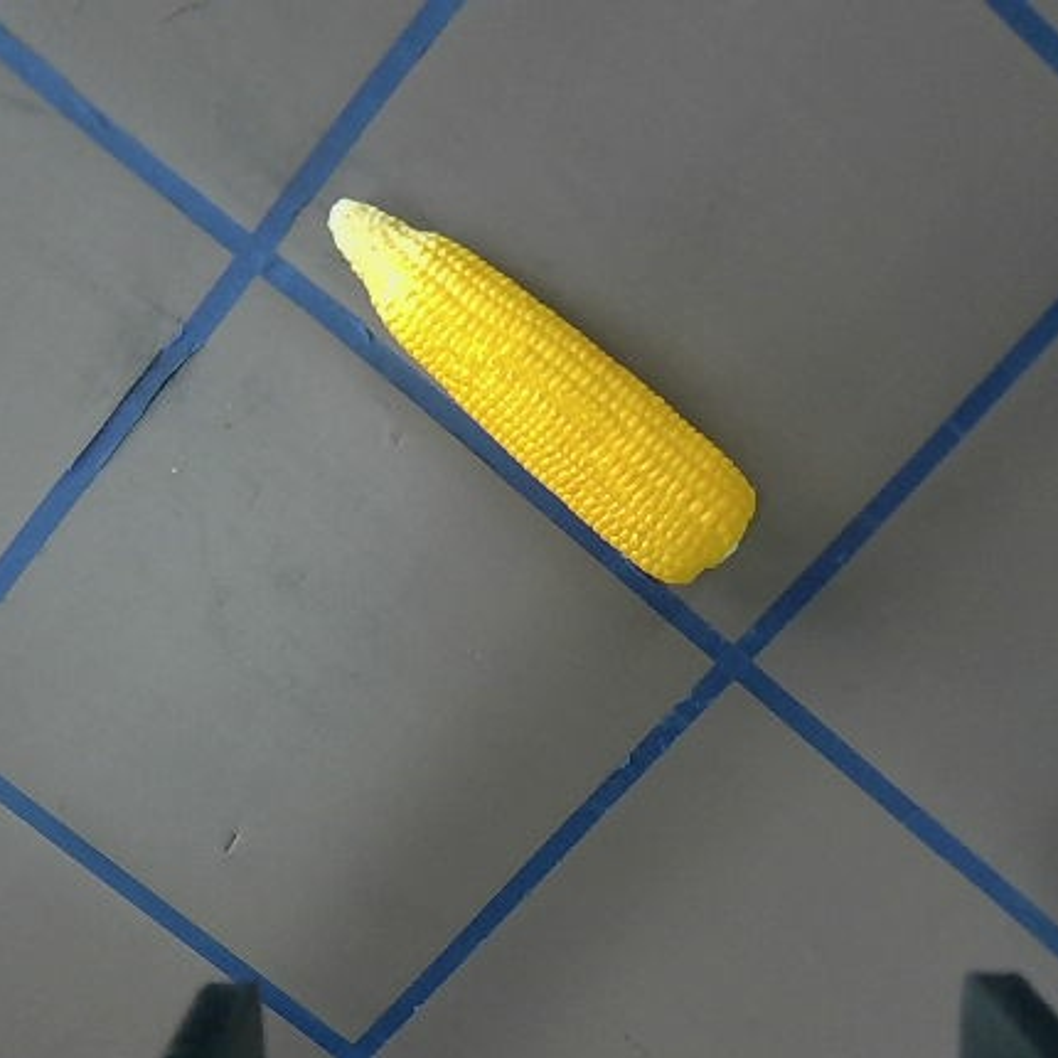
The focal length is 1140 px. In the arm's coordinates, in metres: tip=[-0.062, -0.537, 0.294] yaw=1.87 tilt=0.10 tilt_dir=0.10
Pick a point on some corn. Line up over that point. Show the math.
Corn: pixel (596, 436)
Going straight down, the gripper lands at: (559, 589)
Gap right in the picture ≈ 0.012 m
Gap up in the picture ≈ 0.062 m
Picture right, in the arm's axes = (cos(yaw), sin(yaw)) = (cos(1.87), sin(1.87)) = (-0.295, 0.956)
Picture up, in the arm's axes = (-sin(yaw), cos(yaw)) = (-0.956, -0.295)
Move = gap right × picture right + gap up × picture up = 0.012 × (-0.295, 0.956) + 0.062 × (-0.956, -0.295) = (-0.063, -0.007) m
Goal = tip + move = (-0.062, -0.537) + (-0.063, -0.007) = (-0.125, -0.544) m
Length of the move = √((-0.063)² + (-0.007)²) = 0.063 m
Already lined up (within 0.02 m)? 0.063 ≥ 0.02, so no
